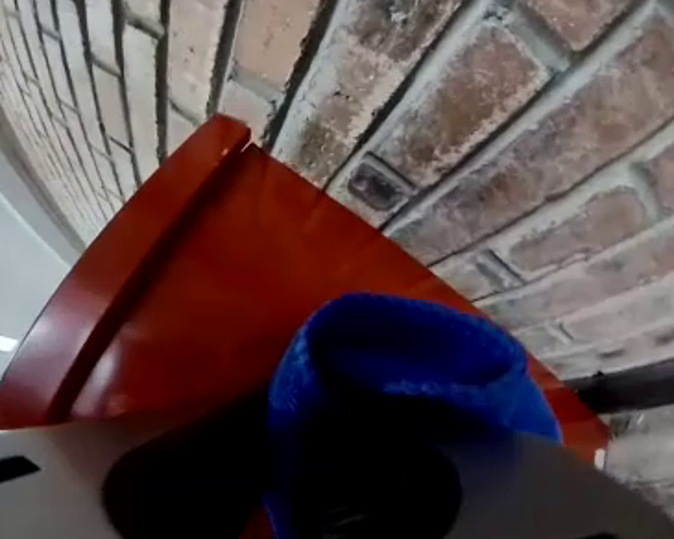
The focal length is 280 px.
Q1. The red panel at 207,303 is how far from the camera in cm? Reply in plain English.
A1. The red panel at 207,303 is at a depth of 10.6 cm.

Q2. How far back from the lens is the surface at 159,340 in cm? Reply in plain English.
A2. From where the picture was taken, the surface at 159,340 is about 9.3 cm away.

Q3. Any idea how far the surface at 132,102 is from the surface at 36,200 in cm? Reply in plain English.
A3. The actual distance between the surface at 132,102 and the surface at 36,200 is close to 116.7 cm.

Q4. The surface at 180,202 or the surface at 132,102: which one is nearer the camera? Reply in plain English.
A4. Weighing the surface at 180,202 against the surface at 132,102 for camera distance, the nearer is the surface at 180,202.

Q5. Is the distance from the camera to the surface at 141,395 smaller than the distance from the camera to the surface at 36,200?
A5. Yes

Q6. What's the camera's distance to the surface at 368,30 in cm? Reply in plain English.
A6. The z-distance from the camera to the surface at 368,30 is 12.0 cm.

Q7. what is distance of the surface at 444,176 to the camera
Measure in cm. Reply in plain English.
A7. The camera depth at the surface at 444,176 is 17.6 cm.

